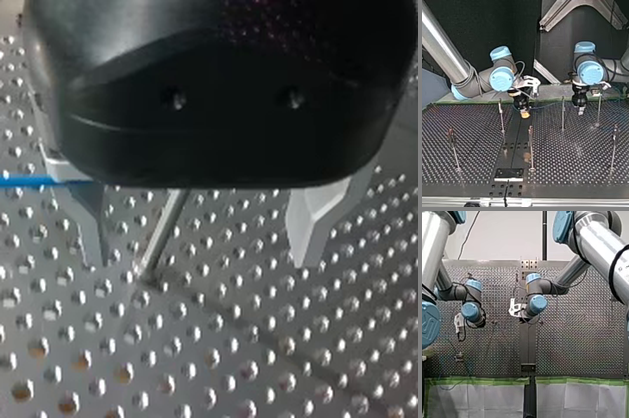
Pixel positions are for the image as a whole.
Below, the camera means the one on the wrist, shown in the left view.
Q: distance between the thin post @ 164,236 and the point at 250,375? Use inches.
Looks like 3.1 inches.
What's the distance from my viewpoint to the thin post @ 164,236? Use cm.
It's about 25.5 centimeters away.
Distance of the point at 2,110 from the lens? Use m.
Around 0.315 meters.
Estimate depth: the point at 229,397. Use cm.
24.8 centimeters, roughly.
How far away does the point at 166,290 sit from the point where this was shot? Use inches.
Roughly 10.8 inches from the viewpoint.
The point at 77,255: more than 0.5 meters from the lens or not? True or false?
false
